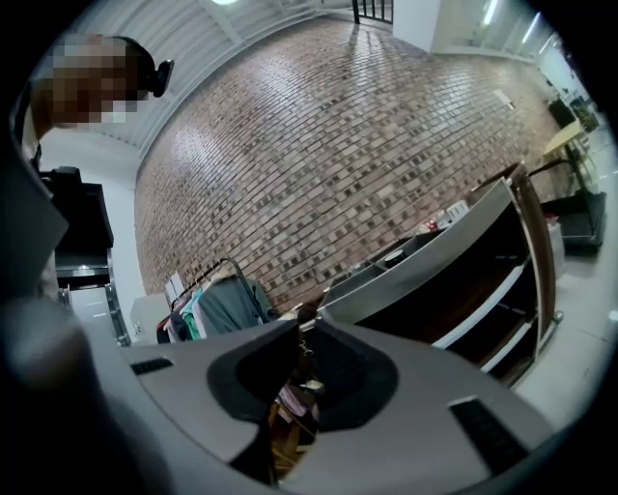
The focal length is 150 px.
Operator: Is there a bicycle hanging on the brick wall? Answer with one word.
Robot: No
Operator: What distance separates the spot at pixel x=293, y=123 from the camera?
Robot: 953 millimeters.
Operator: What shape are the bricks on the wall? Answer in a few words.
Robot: Rectangular
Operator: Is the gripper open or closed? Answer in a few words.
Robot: Partly open
